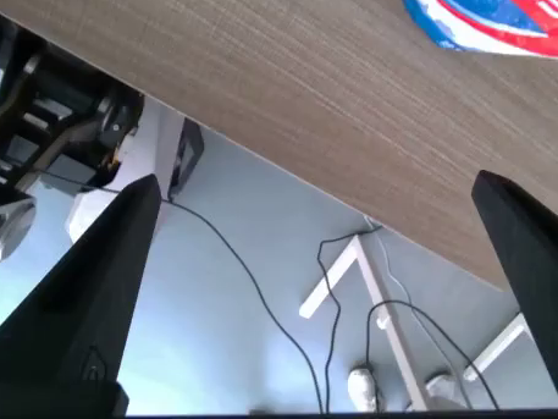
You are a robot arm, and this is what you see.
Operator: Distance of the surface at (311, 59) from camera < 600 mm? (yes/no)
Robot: yes
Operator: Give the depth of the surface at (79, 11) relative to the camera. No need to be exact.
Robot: ~269 mm
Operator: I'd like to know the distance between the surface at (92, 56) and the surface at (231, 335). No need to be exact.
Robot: ~1323 mm
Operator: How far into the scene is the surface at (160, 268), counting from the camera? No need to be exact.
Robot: ~1319 mm
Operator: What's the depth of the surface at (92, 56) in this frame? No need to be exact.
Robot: ~282 mm
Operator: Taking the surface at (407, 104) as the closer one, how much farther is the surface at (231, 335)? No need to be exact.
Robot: ~1167 mm
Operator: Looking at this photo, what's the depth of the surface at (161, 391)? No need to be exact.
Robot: ~1580 mm
